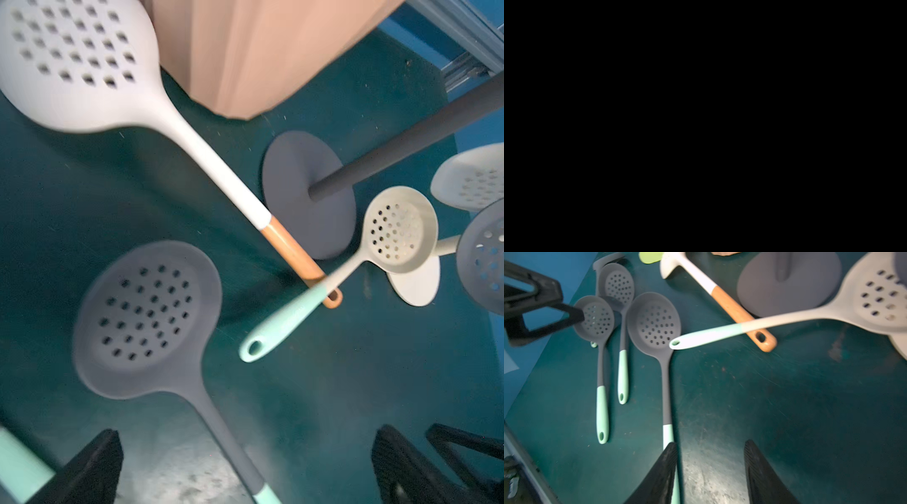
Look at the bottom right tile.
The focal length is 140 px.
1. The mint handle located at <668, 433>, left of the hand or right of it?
left
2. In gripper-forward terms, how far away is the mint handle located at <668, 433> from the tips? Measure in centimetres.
approximately 8.3 cm
